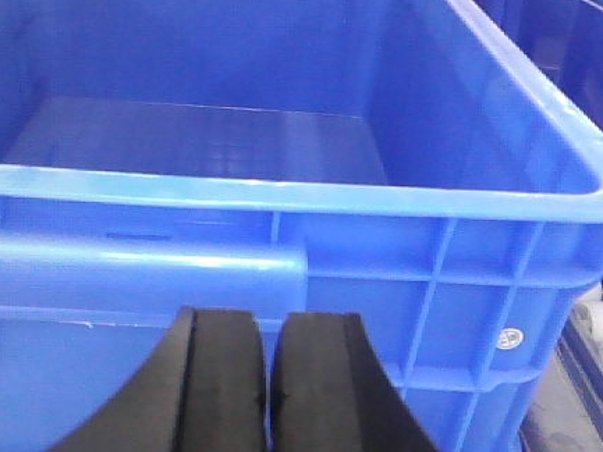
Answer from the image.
Which one is less deep in the scene, pixel <254, 168> or pixel <155, 202>?
pixel <155, 202>

Which one is less deep in the scene, the empty blue crate at <208, 128> or pixel <461, 238>?
pixel <461, 238>

Which one is less deep in the scene, pixel <383, 139> or pixel <34, 299>?
pixel <34, 299>

Which one is less deep in the scene, pixel <443, 252> or pixel <188, 68>?
pixel <443, 252>

What distance separates the empty blue crate at <208, 128> from pixel <254, 168>?
around 0.076m

